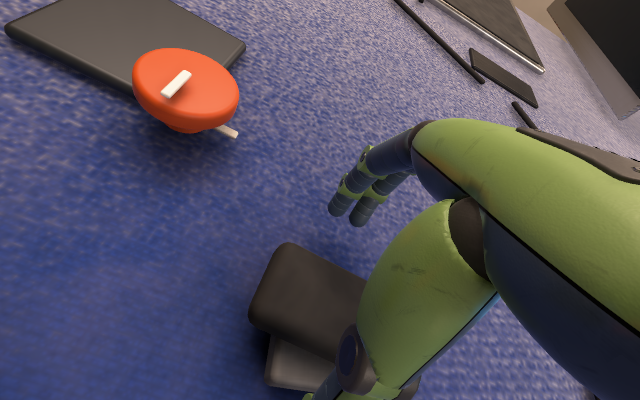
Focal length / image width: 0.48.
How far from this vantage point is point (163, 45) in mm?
264

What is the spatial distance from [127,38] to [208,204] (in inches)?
6.11

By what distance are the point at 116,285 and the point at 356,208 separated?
15.1cm

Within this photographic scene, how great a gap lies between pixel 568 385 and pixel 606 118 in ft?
2.746

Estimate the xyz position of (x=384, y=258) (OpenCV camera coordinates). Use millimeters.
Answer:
(18, 17, 90)

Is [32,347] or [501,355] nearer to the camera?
[32,347]

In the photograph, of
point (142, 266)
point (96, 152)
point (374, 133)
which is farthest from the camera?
point (374, 133)

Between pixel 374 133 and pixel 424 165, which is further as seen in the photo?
pixel 374 133

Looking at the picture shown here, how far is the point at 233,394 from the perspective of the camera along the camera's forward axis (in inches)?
6.53

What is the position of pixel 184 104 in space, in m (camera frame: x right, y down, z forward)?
(-0.083, -0.059, 0.195)

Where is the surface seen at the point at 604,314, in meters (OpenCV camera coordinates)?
(0.042, 0.017, 0.046)

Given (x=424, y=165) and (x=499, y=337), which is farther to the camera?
(x=499, y=337)

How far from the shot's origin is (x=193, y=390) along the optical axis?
0.524ft

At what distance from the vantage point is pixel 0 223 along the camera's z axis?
0.163 m

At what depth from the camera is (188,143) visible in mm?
237

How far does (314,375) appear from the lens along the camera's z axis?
17.0 centimetres

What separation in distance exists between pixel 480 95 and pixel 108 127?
53.6cm

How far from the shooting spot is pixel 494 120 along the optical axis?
1.647ft

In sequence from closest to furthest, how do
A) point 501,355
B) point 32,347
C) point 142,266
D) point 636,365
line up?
point 636,365 < point 32,347 < point 142,266 < point 501,355

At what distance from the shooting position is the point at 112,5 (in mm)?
264

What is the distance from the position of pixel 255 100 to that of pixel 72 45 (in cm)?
13.6

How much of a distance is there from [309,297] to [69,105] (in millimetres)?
205

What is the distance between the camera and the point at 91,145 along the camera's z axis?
8.08 inches
